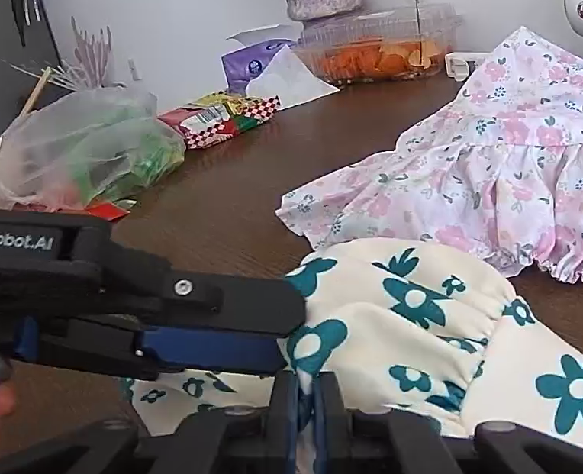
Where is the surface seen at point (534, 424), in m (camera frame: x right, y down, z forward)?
(0.080, 0.062, 0.169)

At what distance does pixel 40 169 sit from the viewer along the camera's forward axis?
59.2cm

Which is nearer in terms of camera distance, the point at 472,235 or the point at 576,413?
the point at 576,413

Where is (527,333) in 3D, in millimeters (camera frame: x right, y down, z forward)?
(87, 36, 197)

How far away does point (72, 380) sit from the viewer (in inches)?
12.98

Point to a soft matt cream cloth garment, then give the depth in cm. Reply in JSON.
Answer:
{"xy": [460, 330], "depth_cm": 20.0}

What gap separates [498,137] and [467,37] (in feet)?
1.740

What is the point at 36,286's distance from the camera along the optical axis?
0.162 meters

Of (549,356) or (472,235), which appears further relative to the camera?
(472,235)

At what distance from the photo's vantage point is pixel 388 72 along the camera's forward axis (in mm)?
776

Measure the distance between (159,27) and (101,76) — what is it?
752 mm

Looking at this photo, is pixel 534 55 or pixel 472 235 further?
pixel 534 55

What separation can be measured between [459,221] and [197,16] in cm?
135.3

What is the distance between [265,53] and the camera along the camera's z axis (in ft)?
2.810

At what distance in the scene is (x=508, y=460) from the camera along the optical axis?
7.4cm

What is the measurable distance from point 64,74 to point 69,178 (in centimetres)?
210.8

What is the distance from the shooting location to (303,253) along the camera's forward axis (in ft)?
1.305

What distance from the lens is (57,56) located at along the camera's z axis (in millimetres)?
2885
